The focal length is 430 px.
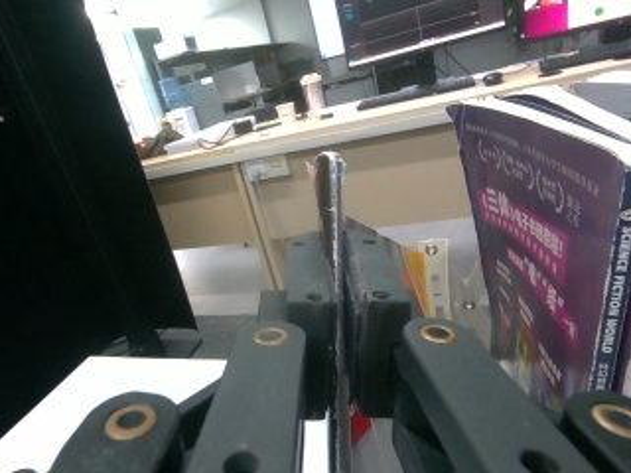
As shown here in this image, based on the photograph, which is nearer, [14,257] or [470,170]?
[470,170]

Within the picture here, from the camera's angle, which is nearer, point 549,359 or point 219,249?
point 549,359

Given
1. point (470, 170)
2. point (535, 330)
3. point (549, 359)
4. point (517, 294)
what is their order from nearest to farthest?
point (549, 359) < point (535, 330) < point (517, 294) < point (470, 170)

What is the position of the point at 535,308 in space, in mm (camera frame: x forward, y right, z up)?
(225, 112, -37)

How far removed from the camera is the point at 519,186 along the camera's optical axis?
22.4cm

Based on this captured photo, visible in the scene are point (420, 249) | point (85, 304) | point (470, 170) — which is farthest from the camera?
point (85, 304)

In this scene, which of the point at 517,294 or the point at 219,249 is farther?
the point at 219,249

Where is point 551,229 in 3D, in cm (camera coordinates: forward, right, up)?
(19.2, 10.2, 0.3)

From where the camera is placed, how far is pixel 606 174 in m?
0.14

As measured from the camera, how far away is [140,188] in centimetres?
140.0

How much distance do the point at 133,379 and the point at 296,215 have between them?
1226 mm

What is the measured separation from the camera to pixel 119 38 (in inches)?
184.61

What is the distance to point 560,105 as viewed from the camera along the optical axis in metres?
0.20

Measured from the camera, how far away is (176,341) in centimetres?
178.7

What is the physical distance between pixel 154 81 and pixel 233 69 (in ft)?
3.21

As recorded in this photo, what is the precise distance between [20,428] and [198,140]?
145.3 cm

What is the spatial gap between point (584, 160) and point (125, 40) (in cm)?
554.0

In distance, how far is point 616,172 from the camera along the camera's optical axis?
131mm

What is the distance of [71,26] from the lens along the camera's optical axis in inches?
47.97

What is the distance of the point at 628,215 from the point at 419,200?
1.46 meters

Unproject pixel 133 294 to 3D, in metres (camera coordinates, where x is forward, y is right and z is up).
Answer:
(1.565, -0.683, -0.218)

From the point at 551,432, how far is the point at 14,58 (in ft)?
5.12

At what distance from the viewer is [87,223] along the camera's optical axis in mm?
1405
